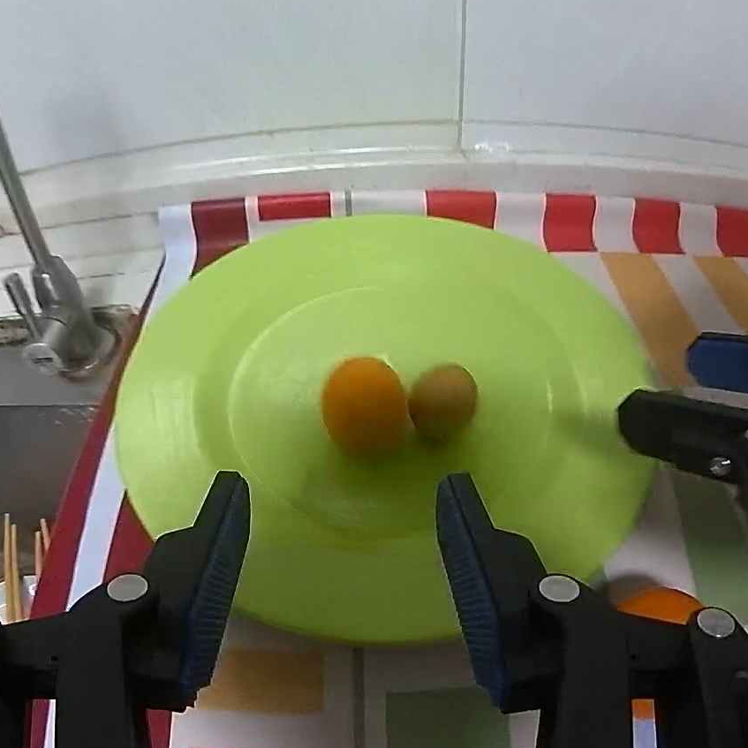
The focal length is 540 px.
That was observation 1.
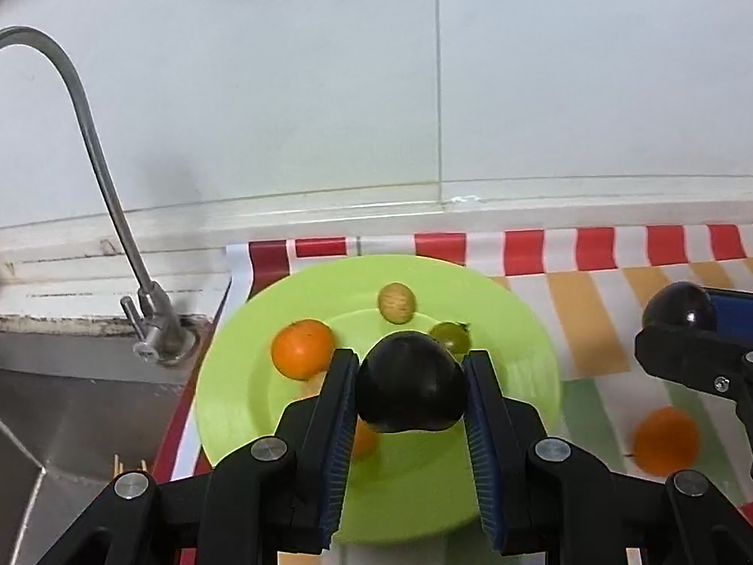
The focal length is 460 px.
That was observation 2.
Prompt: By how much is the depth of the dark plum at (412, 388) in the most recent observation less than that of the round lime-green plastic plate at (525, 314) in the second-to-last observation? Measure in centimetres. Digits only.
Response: 13.7

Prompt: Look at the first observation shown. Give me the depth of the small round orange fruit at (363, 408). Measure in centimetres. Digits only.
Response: 18.4

